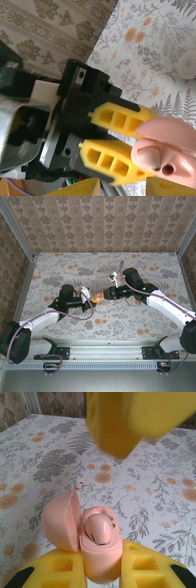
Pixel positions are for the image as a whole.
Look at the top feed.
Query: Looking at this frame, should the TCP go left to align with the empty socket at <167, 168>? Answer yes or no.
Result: no
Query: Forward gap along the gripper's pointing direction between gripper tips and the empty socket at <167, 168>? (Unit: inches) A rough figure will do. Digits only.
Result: 1
